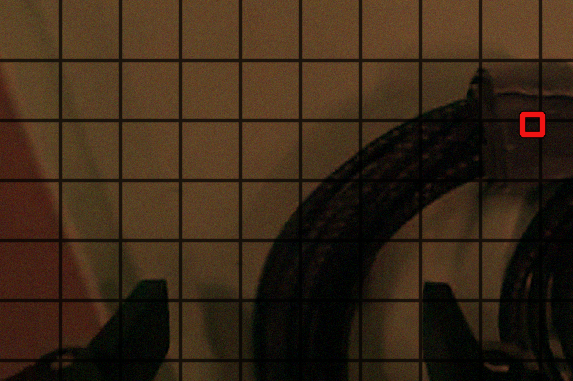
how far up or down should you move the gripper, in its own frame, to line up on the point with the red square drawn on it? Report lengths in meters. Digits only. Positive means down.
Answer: -0.055
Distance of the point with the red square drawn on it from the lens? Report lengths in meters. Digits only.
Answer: 0.122
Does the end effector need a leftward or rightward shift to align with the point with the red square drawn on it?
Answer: right
